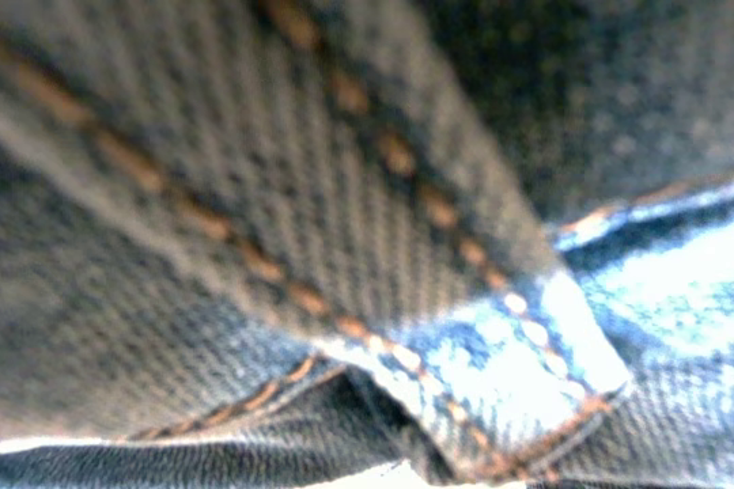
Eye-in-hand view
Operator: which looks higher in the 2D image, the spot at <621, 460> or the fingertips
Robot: the fingertips
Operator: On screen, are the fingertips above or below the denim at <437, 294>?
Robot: below
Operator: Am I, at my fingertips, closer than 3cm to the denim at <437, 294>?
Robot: no
